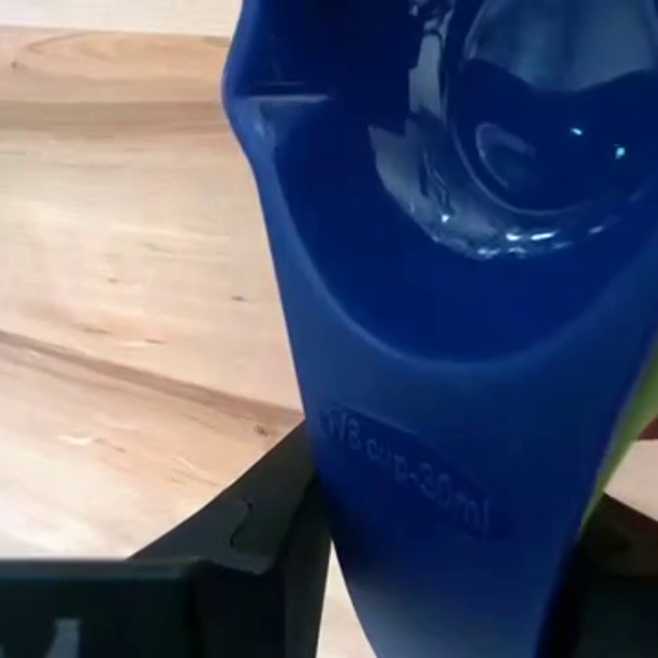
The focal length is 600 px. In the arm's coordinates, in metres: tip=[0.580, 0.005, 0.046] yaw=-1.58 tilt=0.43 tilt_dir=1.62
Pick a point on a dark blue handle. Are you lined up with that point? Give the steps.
Dark blue handle: pixel (435, 466)
Where the gripper would land: (399, 432)
Offset right in the image ≈ 0.016 m
Offset up in the image ≈ 0.018 m (measured in the arm's xy plane; from this camera angle, the point appears below the landing spot)
Image right, in the arm's axes = (cos(yaw), sin(yaw)) = (cos(-1.58), sin(-1.58)) = (-0.009, -1.000)
Image up, in the arm's axes = (-sin(yaw), cos(yaw)) = (1.000, -0.009)
Move = offset right × image right + offset up × image up = 0.016 × (-0.009, -1.000) + 0.018 × (1.000, -0.009) = (0.018, -0.016) m
Target = tip + move = (0.580, 0.005) + (0.018, -0.016) = (0.598, -0.011) m
Length of the move = √(0.018² + (-0.016)²) = 0.024 m
Lined up (within 0.02 m)? 0.024 ≥ 0.02, so no
